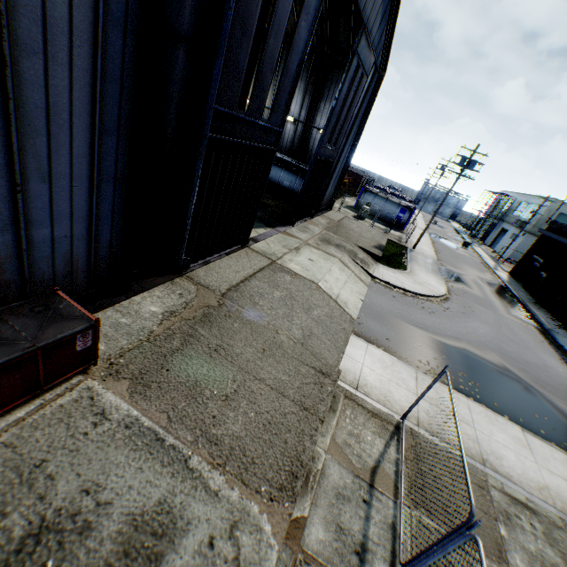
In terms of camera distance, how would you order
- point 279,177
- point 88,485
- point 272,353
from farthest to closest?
point 279,177 > point 272,353 > point 88,485

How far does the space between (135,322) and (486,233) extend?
62302 mm

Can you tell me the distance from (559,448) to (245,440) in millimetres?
10992

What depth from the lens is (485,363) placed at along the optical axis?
13.2m

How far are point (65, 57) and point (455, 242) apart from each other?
50.2 m

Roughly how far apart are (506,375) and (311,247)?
440 inches

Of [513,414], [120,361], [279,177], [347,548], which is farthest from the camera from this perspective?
[279,177]

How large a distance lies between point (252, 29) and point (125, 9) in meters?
3.64

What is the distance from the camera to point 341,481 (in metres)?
6.00

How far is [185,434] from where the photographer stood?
17.1ft

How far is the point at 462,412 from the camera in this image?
9.32m

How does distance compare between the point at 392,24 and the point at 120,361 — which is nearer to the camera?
the point at 120,361

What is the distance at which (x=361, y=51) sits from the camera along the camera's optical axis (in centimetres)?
1483

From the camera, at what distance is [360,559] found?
16.2ft

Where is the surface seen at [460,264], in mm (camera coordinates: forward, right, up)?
(30812, 19210, 2070)

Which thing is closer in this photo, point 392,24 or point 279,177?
point 392,24

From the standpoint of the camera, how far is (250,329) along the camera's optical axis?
8.36 metres

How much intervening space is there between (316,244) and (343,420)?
449 inches

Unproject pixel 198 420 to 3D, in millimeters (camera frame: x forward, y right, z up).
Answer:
(5512, -1662, -2661)

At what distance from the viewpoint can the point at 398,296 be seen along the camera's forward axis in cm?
1659

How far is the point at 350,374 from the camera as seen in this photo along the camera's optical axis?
8984 millimetres

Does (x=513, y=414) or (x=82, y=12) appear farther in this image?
(x=513, y=414)

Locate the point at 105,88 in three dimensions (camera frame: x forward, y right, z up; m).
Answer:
(5.02, -3.14, 3.46)
